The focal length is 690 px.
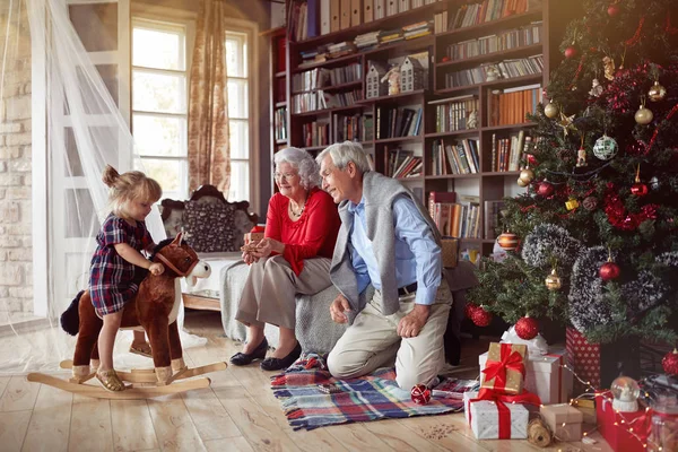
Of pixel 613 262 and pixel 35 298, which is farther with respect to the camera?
pixel 35 298

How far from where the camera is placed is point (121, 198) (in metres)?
2.71

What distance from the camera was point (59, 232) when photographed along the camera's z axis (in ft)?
10.7

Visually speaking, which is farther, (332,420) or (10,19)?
(10,19)

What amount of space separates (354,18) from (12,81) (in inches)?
123

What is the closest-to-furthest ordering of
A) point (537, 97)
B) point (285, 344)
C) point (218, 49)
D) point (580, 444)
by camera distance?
point (580, 444), point (285, 344), point (537, 97), point (218, 49)

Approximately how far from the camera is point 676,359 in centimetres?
232

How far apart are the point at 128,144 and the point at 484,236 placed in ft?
8.48

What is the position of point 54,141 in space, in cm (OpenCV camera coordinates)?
(-133, -39, 324)

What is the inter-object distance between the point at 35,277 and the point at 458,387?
1.98 meters

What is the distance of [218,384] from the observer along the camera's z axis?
295 centimetres

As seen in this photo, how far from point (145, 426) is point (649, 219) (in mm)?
1905

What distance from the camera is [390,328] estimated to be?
2967 millimetres

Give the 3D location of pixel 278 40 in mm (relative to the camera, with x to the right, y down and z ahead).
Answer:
(-576, -1771, 6605)

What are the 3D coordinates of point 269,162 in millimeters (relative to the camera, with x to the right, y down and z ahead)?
(-677, -622, 6750)

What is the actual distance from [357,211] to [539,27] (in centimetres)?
233

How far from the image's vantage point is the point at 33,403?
2.66m

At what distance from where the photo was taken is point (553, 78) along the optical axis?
282 cm

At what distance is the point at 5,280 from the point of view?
123 inches

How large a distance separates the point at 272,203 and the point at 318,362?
0.88 metres

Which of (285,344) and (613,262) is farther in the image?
(285,344)

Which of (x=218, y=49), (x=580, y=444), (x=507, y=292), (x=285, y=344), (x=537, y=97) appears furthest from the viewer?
(x=218, y=49)

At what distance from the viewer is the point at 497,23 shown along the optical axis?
4.73m
